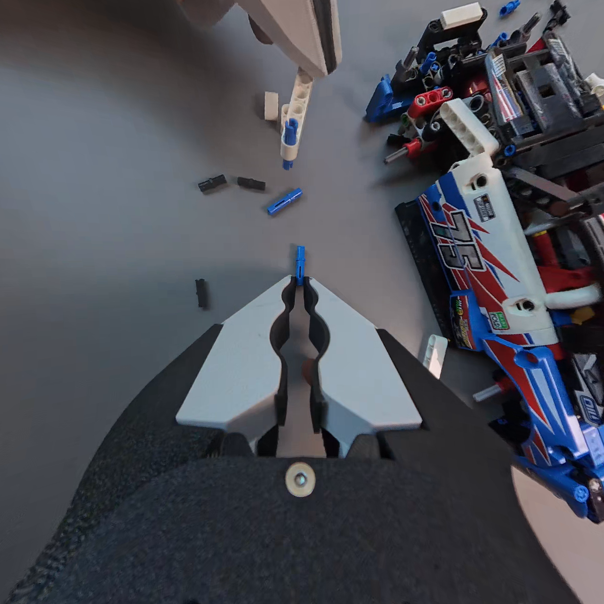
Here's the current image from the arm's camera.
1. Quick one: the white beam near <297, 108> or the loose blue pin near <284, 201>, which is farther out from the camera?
the loose blue pin
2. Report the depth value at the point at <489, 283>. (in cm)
13.1 centimeters
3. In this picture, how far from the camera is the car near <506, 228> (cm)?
12.1 centimeters
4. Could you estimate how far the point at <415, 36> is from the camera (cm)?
17.0 centimeters
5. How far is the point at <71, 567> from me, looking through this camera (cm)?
4.1 centimeters
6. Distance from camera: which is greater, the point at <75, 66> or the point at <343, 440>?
the point at <75, 66>
